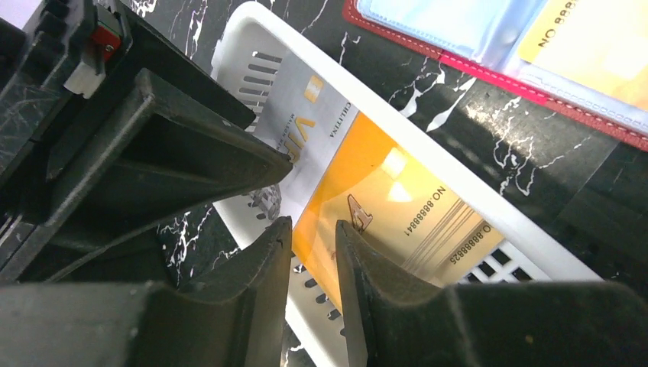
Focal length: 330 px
Prompt: Which way should I jog the tool to line it up with the gold VIP card seen at (586, 38), left or right? Reply in plain English.
Response: Right for the gold VIP card seen at (586, 38).

Prompt: whats the distance to the white slotted basket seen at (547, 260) from the gripper fingers
Report lengths in inches. Reply in plain English.
Response: Estimated at 3.5 inches.

Prompt: how far in front of the tool tip is the gold VIP card seen at (586, 38), along the approach
Report lengths in inches. Reply in plain English.
Response: 0.6 inches ahead.

